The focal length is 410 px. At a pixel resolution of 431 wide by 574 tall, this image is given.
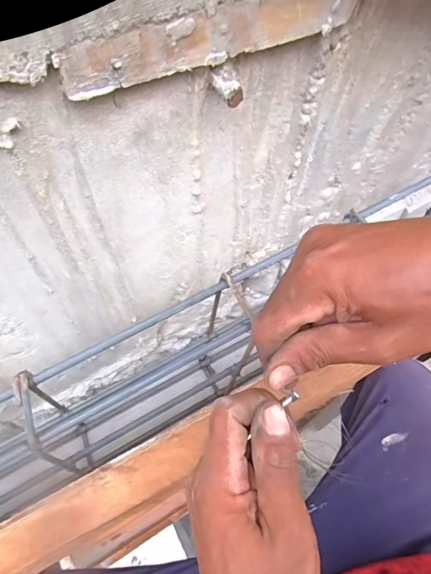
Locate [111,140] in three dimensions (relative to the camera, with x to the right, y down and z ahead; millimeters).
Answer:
(-76, -108, 304)

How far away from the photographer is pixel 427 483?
49.6cm

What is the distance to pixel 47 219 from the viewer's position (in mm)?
322

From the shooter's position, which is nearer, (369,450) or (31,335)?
(31,335)

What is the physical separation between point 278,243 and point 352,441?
0.961 feet

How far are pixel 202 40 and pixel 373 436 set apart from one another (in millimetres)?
512

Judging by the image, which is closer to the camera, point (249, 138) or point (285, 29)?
point (285, 29)

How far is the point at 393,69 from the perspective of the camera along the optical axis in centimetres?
42.6

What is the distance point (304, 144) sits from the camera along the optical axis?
0.446m

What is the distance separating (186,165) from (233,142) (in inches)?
2.03

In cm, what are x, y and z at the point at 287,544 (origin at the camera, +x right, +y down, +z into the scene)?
(3.7, 13.1, 20.9)

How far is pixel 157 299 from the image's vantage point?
52.1 cm

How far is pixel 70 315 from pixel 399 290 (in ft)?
1.140

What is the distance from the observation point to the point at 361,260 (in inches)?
7.69

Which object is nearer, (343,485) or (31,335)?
(31,335)

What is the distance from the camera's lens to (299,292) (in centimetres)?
20.6

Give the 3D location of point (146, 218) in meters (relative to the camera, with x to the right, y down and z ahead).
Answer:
(-0.065, -0.065, 0.391)

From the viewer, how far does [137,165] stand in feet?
1.103

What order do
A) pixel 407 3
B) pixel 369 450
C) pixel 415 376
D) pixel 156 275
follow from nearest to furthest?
1. pixel 407 3
2. pixel 156 275
3. pixel 369 450
4. pixel 415 376

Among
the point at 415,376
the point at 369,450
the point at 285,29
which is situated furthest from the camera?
the point at 415,376

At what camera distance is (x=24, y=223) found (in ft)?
1.022

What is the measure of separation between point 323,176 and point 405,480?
392 millimetres

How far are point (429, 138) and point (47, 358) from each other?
0.591m
